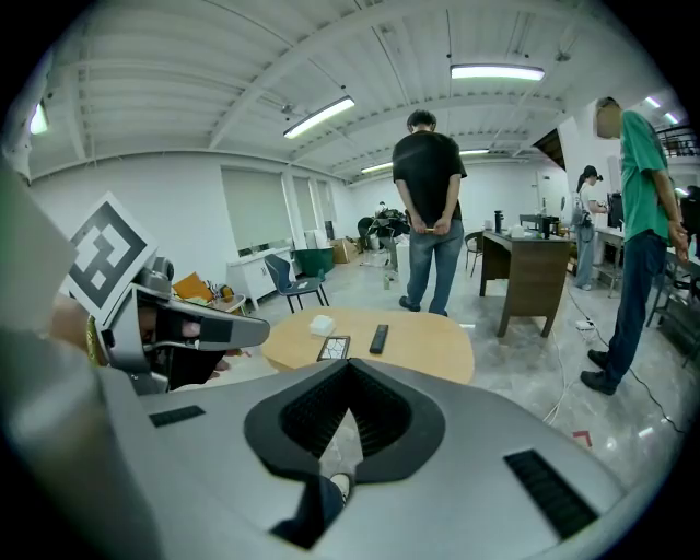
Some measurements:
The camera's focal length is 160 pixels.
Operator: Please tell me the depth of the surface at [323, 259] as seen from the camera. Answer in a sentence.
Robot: The surface at [323, 259] sits about 3.58 meters away.
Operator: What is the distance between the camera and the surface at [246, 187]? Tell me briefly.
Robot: Around 2.80 meters.
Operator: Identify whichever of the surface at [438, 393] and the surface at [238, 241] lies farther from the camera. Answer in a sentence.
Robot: The surface at [238, 241] is more distant.
